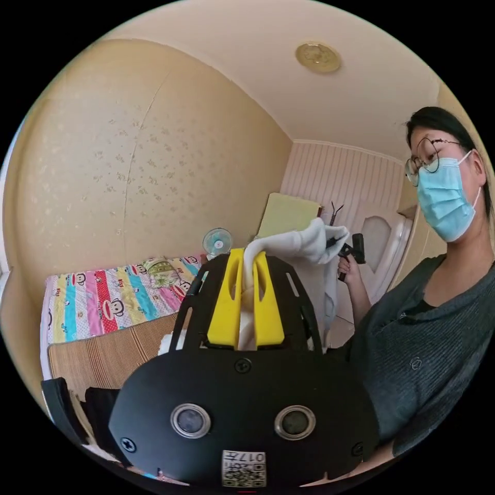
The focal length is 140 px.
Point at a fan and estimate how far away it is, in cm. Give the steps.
Location: (217, 241)
Endpoints: (203, 247), (232, 237)
Apparent size = sqrt((232 - 203)^2 + (247 - 237)^2) = 31 px
Actual size ≈ 36.3 cm
Distance from the camera = focal length * actual size / apparent size = 140 * 36.3 / 31 = 163.9 cm
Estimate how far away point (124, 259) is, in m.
1.09
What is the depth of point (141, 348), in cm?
59.6
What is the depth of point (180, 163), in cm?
107.1
